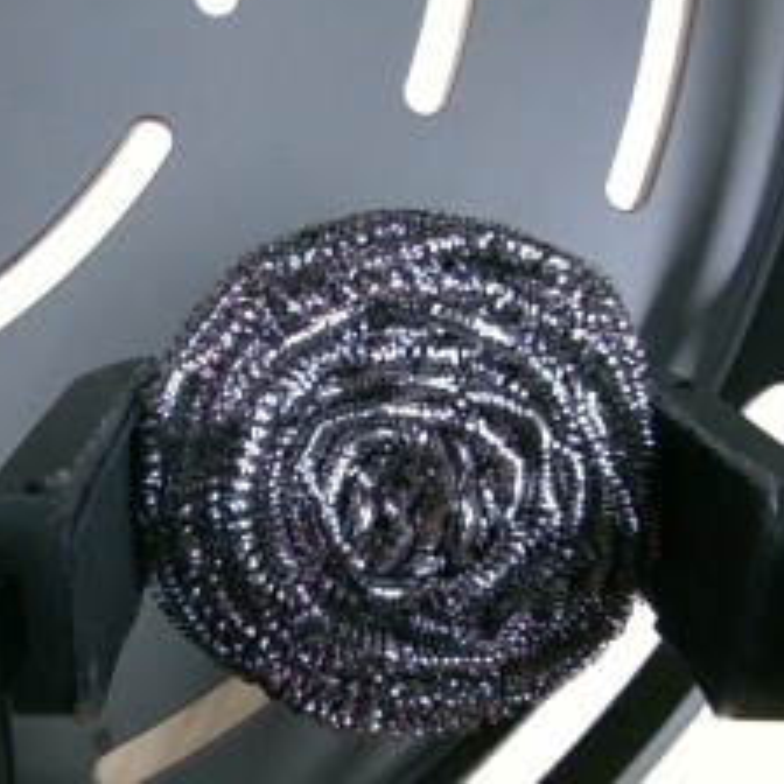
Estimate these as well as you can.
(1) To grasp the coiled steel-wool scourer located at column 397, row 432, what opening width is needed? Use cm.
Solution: 5 cm
